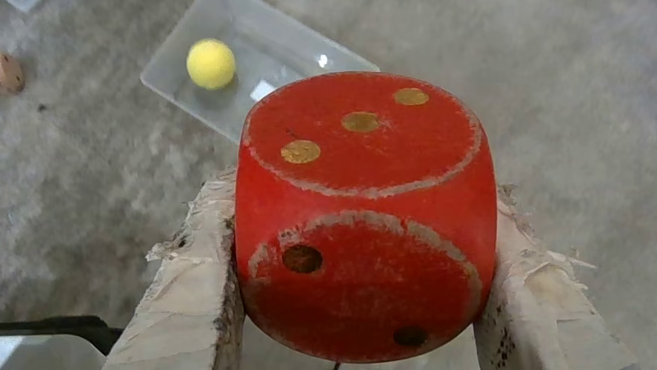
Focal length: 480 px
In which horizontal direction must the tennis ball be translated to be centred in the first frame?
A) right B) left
A) right

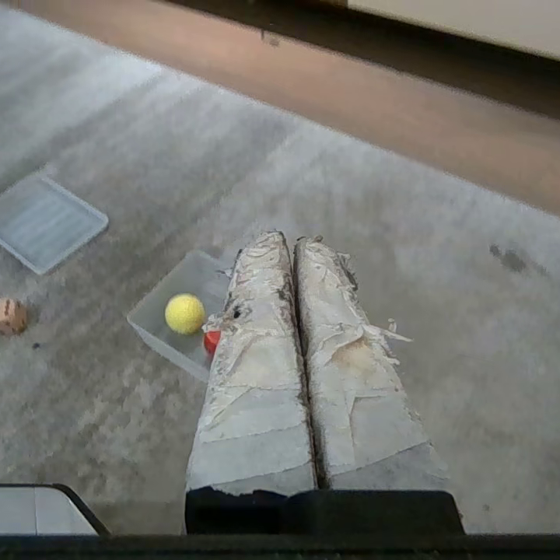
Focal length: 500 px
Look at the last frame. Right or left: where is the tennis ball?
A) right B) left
B) left

